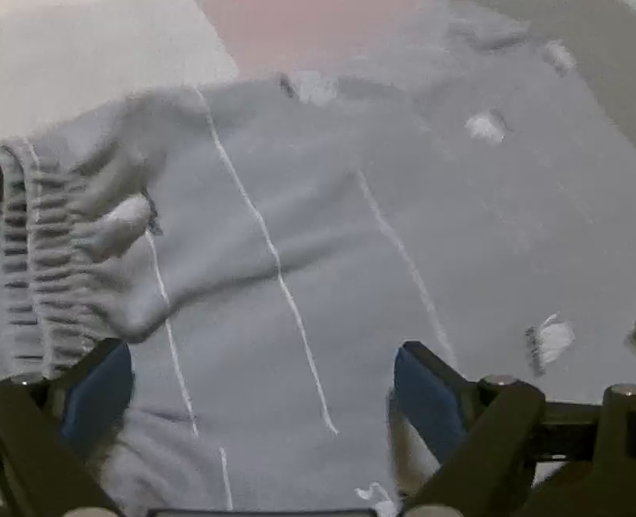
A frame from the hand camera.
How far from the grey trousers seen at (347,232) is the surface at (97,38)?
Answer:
17.3 cm.
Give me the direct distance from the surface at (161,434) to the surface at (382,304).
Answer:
9.0 cm.
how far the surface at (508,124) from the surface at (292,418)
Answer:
19.3 cm.
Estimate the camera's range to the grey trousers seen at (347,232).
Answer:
22.4 cm.
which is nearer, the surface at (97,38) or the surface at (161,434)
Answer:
The surface at (161,434).
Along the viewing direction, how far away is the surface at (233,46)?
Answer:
29.6 cm.
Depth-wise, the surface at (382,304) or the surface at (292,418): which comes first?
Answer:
The surface at (292,418).
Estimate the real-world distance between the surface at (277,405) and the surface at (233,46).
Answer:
19.9 cm.
